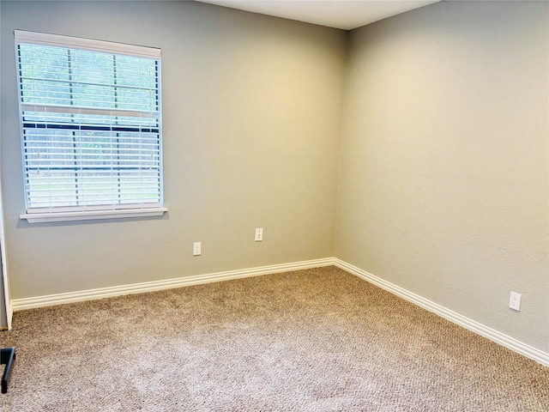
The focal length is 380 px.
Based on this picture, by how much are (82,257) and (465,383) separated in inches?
105

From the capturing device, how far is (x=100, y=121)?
278 cm

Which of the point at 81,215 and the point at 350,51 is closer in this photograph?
the point at 81,215

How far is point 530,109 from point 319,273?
219 centimetres

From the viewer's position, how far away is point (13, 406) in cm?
175

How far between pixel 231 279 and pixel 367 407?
1845mm

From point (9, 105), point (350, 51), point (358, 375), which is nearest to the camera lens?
point (358, 375)

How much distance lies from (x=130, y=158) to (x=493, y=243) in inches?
105

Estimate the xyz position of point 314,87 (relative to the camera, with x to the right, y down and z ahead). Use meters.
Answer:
(0.38, -1.11, 3.55)

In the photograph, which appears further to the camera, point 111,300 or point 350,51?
point 350,51

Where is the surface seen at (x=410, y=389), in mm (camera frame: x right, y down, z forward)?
(715, 963, 1984)

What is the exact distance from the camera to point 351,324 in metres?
2.68

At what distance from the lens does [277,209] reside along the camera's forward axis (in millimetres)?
3582

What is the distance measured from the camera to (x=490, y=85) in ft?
8.09

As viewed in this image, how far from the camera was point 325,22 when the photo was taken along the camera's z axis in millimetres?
3395

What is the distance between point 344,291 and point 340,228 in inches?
31.2

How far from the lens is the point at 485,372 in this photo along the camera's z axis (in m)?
2.16

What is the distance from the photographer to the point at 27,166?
260 cm

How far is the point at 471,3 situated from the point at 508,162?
1.10 metres

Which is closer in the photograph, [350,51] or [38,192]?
[38,192]

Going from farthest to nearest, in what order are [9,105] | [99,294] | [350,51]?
1. [350,51]
2. [99,294]
3. [9,105]

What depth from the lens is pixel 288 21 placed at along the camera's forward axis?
3.33 m

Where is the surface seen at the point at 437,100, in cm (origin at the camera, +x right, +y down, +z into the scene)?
(123, -79, 283)
